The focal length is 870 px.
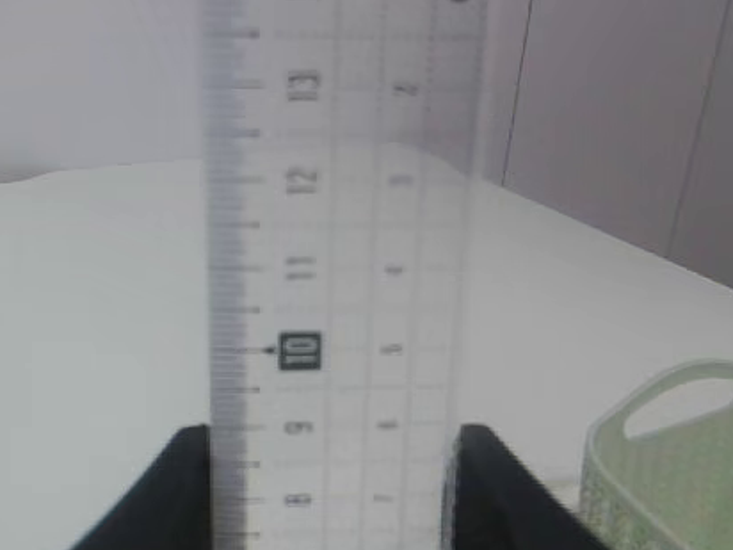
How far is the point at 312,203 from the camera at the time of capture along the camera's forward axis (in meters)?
0.102

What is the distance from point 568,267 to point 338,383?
0.625 metres

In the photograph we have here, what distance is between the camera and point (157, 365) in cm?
51.7

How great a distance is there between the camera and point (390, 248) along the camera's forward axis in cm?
10.6

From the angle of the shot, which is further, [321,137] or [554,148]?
[554,148]

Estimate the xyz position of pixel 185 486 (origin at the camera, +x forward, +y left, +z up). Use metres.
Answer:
(0.098, 0.020, -0.024)

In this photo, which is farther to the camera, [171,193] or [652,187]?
[652,187]

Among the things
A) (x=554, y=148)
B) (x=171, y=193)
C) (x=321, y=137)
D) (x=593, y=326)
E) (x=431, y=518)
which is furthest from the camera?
(x=554, y=148)

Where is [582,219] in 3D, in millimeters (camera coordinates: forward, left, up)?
(1221, -296, 76)

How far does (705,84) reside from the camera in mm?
1246

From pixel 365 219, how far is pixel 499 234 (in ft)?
2.237

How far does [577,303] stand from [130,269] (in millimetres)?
330

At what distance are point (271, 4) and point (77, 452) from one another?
38.4 centimetres

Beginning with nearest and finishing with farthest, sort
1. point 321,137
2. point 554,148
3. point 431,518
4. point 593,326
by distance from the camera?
point 321,137, point 431,518, point 593,326, point 554,148

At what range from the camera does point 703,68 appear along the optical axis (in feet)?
4.030

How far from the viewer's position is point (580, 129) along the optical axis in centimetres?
115.0

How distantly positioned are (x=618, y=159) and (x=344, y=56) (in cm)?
117.1

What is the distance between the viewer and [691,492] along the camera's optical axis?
1.216 ft

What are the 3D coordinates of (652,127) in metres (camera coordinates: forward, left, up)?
(1.219, -0.388, 0.202)

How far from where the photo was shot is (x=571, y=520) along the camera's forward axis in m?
0.094

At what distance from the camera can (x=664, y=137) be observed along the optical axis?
1240 millimetres

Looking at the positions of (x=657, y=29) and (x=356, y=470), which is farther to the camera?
(x=657, y=29)

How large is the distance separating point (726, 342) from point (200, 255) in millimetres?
384
